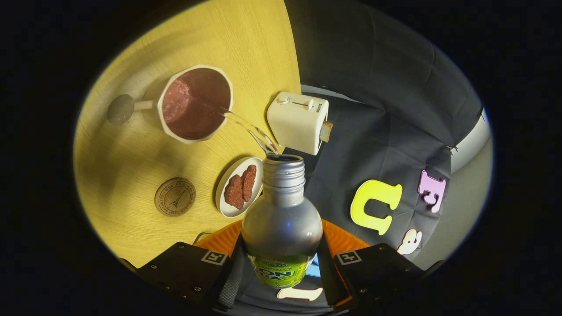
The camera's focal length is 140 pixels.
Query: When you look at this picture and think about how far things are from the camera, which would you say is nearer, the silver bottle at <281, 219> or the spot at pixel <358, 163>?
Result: The silver bottle at <281, 219>.
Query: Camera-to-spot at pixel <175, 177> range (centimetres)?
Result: Around 20.2 cm.
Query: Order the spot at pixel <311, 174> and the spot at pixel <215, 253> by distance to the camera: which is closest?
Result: The spot at pixel <215, 253>.
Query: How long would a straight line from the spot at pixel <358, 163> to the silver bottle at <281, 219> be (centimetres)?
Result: Around 73.8 cm.
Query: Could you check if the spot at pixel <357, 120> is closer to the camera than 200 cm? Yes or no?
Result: Yes.
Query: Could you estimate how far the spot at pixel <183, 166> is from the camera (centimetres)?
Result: Around 21.4 cm.
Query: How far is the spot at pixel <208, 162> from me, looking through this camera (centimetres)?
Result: Around 27.0 cm.
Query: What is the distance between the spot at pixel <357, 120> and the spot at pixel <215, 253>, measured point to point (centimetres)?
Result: Around 98.6 cm.
